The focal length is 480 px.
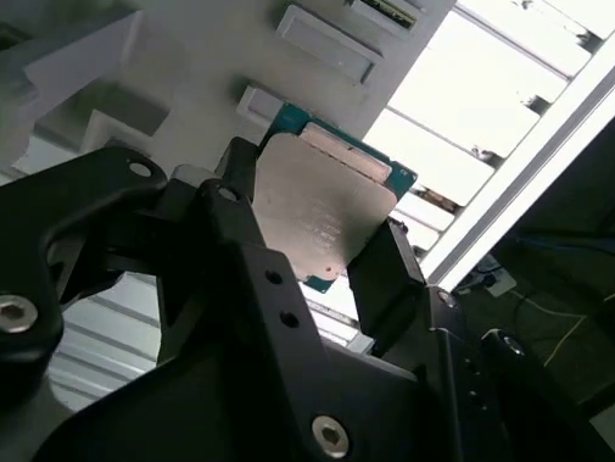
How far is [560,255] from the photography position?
1.31 meters

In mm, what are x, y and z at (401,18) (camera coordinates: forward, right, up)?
(231, 45, 102)

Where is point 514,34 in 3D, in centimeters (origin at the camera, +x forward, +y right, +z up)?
(26.5, 11.3, 10.7)

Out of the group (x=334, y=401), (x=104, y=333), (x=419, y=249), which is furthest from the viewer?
(x=104, y=333)

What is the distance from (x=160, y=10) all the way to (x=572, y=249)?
1298 mm

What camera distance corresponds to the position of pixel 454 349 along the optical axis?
10.0 cm

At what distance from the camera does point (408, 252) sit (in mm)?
143

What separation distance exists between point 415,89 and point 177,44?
137 mm

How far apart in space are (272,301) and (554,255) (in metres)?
1.39

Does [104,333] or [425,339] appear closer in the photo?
[425,339]

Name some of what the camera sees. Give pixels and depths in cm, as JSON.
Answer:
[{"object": "cpu", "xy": [319, 209], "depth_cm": 14.7}]

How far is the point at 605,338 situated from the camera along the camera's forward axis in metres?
1.49

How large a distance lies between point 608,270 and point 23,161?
4.719 ft

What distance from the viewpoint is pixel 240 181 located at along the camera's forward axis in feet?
0.41

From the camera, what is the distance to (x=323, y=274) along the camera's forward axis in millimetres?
162

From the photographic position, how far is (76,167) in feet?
0.31

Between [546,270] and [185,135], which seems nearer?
[185,135]

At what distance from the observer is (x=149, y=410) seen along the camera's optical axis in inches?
2.51
